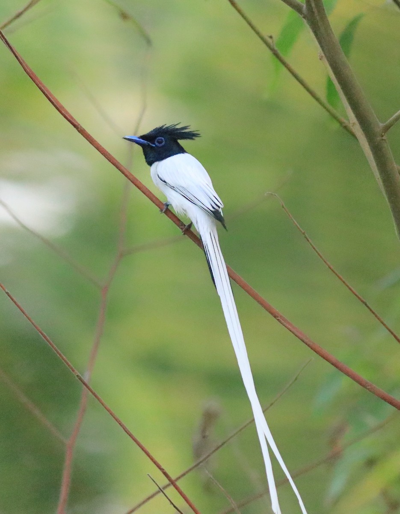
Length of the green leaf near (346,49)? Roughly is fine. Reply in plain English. Best guess, 10 cm.
